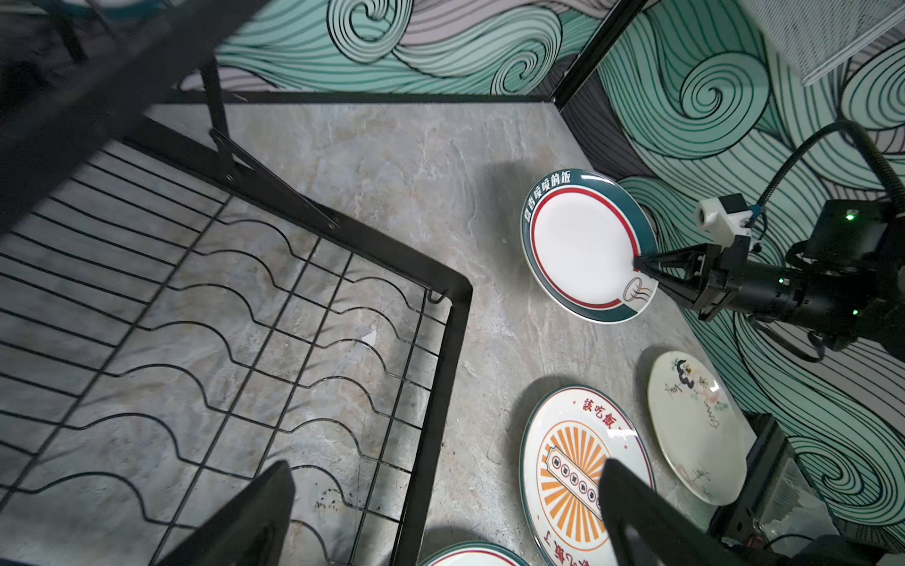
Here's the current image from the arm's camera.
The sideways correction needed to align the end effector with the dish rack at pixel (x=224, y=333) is 19.1 centimetres to the left.
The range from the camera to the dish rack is 27.3 centimetres.
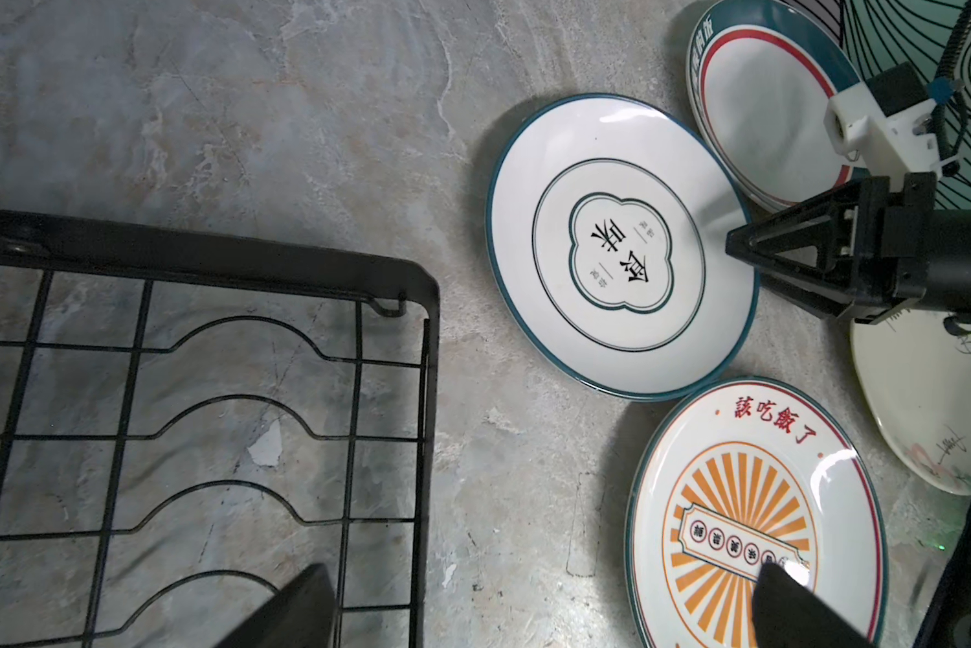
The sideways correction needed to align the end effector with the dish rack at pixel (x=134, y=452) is 18.6 centimetres to the left.
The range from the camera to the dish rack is 19.8 centimetres.
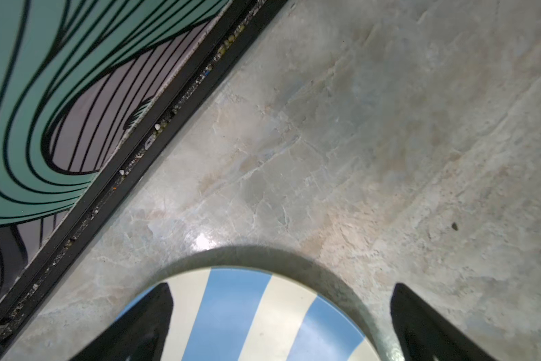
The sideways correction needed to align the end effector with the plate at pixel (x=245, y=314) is 2.3 centimetres to the left.
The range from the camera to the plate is 15.0 centimetres.
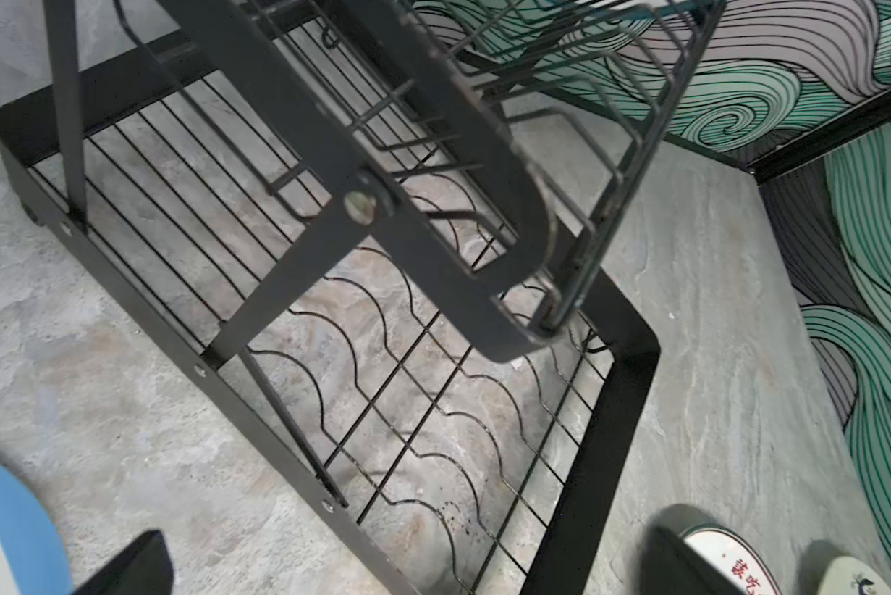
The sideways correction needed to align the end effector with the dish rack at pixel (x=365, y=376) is 2.9 centimetres to the left.
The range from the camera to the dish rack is 34.7 centimetres.
